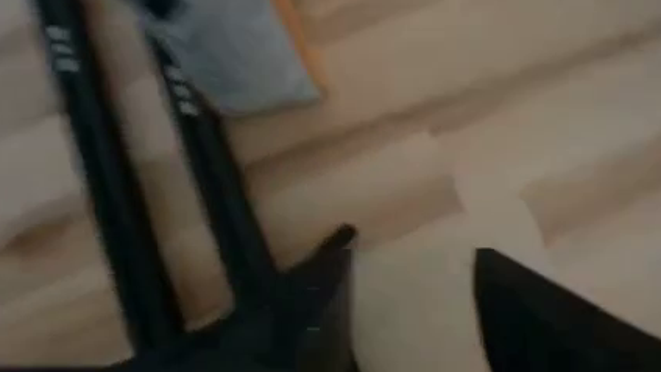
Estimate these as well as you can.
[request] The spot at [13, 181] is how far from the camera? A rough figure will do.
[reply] Looks like 12 in.
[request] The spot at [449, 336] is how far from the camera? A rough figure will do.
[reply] Looks like 10 in.
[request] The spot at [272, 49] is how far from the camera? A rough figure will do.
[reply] Looks like 9 in.
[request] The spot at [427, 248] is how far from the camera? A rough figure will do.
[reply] Looks like 10 in.
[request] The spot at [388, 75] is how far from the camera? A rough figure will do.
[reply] Looks like 11 in.
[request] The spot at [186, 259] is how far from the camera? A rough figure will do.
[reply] Looks like 11 in.
